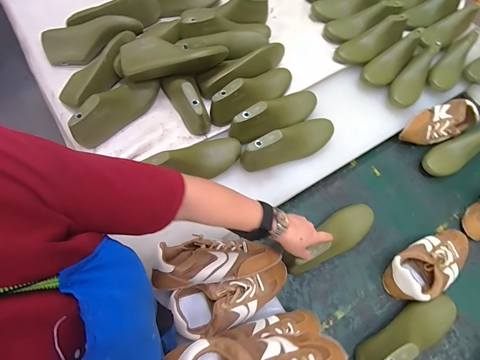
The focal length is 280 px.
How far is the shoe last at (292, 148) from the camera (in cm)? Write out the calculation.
Opposite edges: (239, 159), (333, 130)
Physical span ≈ 23.4 cm
Span in pixels = sqrt((333 - 239)^2 + (159 - 130)^2) = 98 px
Distance from the camera = focal length * physical span / span in pixels = 280 * 23.4 / 98 = 66.9 cm
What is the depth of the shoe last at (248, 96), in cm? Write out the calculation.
Opposite edges: (209, 114), (290, 72)
Physical span ≈ 22.6 cm
Span in pixels = sqrt((290 - 209)^2 + (114 - 72)^2) = 91 px
Distance from the camera = focal length * physical span / span in pixels = 280 * 22.6 / 91 = 69.5 cm
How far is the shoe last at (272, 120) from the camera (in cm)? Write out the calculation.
Opposite edges: (228, 132), (316, 97)
Physical span ≈ 22.9 cm
Span in pixels = sqrt((316 - 228)^2 + (132 - 97)^2) = 95 px
Distance from the camera = focal length * physical span / span in pixels = 280 * 22.9 / 95 = 67.5 cm
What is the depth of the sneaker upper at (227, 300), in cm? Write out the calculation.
Opposite edges: (169, 308), (287, 276)
Physical span ≈ 22.5 cm
Span in pixels = sqrt((287 - 169)^2 + (308 - 276)^2) = 122 px
Distance from the camera = focal length * physical span / span in pixels = 280 * 22.5 / 122 = 51.6 cm
